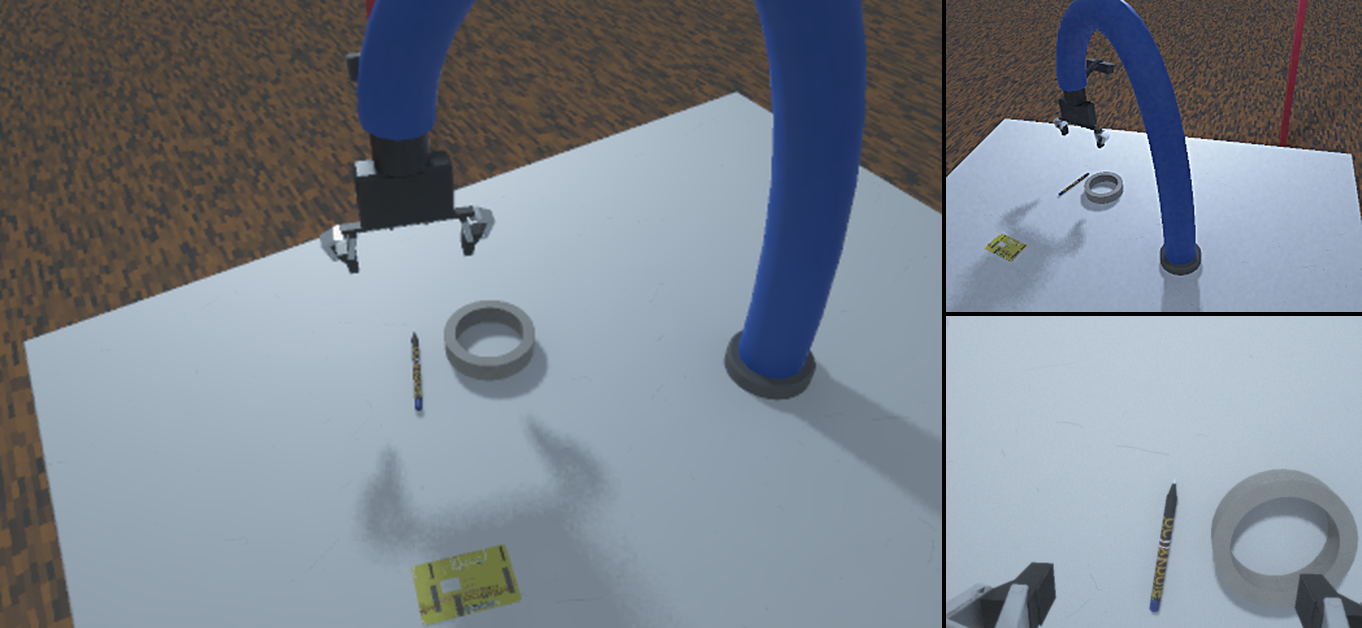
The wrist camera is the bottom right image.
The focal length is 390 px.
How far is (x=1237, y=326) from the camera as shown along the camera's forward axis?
0.815 feet

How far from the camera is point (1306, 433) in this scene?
264 millimetres

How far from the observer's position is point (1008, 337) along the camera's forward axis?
0.264 metres

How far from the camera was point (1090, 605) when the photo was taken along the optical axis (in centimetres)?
32.3

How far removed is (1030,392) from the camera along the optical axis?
0.274 meters

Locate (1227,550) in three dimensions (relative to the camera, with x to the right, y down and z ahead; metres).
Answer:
(0.052, 0.056, 0.270)

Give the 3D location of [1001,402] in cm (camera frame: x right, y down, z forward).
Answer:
(-10.6, -4.8, 27.8)

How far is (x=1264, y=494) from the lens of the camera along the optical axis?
0.838 ft

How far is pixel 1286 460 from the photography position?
0.271 meters

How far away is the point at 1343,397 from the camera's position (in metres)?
0.255

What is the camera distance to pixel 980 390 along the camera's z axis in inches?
10.89

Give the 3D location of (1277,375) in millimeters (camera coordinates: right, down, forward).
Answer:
(83, -64, 255)

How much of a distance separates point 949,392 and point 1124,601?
20.4 centimetres
